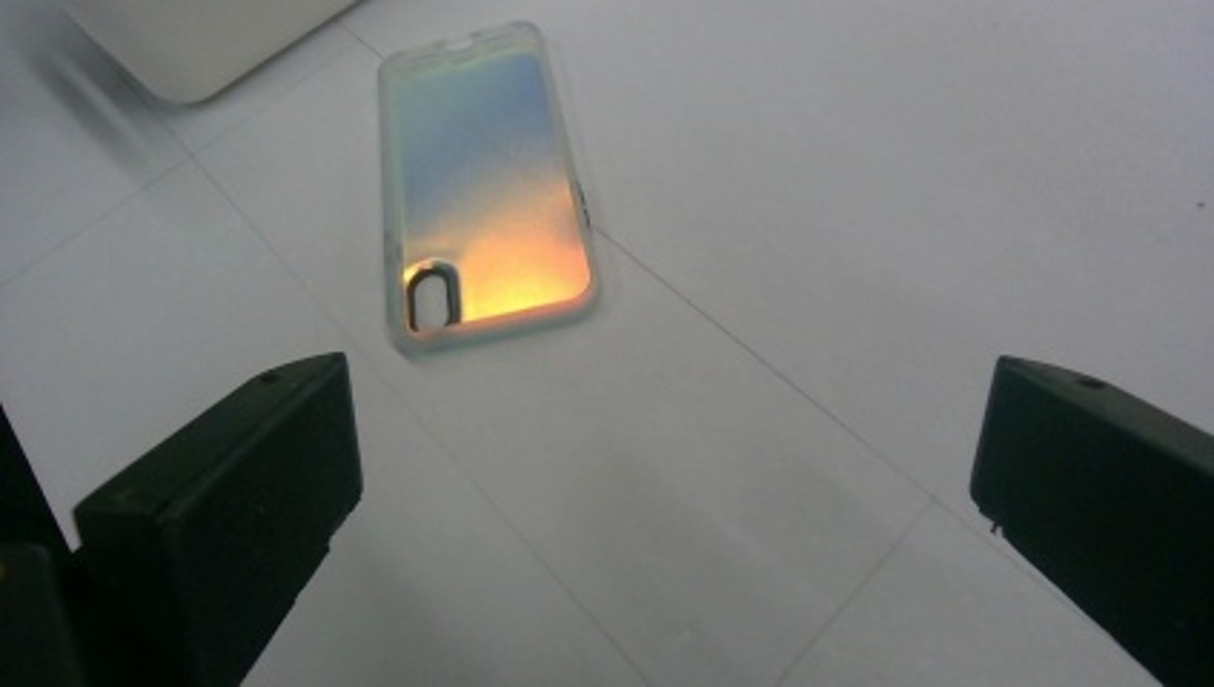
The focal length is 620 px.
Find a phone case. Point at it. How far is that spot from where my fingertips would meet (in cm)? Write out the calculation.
Where the fingertips would meet: at (655, 379), depth ≈ 11.2 cm
Phone case: at (488, 247), depth ≈ 23.2 cm
Forward = object depth − fingertip depth = 23.2 − 11.2 = 12.0 cm
Right of the fingertips ≈ -5.3 cm
Down from the fingertips ≈ -4.2 cm
Distance = √(forward² + right² + down²) = √(12.0² + (-5.3)² + (-4.2)²) = 13.8 cm
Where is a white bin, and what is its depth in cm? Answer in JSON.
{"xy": [187, 44], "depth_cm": 25.8}
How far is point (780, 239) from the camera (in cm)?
22.0
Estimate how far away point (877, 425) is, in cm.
18.9
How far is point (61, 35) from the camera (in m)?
0.32
